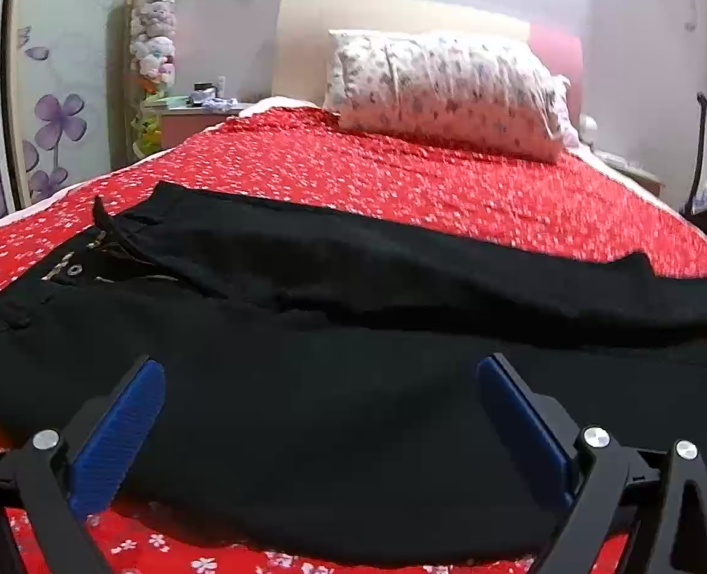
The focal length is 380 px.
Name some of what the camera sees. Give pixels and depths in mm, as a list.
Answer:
- flowered pillow (447, 98): 931 mm
- red flowered bedspread (385, 160): 802 mm
- nightstand (195, 123): 1407 mm

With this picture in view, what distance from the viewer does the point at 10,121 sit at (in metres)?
0.910

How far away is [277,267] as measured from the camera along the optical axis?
303mm

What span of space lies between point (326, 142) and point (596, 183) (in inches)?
30.92

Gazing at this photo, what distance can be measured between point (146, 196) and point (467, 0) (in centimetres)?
172.9

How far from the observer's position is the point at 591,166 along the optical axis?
116.2 centimetres

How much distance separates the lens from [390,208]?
531 mm

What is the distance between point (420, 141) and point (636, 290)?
2.581 feet

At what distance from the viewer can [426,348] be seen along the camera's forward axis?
0.250m

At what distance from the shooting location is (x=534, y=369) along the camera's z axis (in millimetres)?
239

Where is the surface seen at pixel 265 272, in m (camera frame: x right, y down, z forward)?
(-0.071, -0.011, 0.302)

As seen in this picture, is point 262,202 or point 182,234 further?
point 262,202

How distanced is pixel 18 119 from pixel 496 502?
179.3 cm

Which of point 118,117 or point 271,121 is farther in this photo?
point 118,117

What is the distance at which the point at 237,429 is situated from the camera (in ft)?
0.539

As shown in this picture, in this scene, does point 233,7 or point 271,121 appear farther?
point 233,7

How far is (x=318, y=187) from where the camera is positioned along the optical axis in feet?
1.906

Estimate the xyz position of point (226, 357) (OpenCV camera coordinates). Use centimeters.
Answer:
(-7.3, 4.2, 20.9)
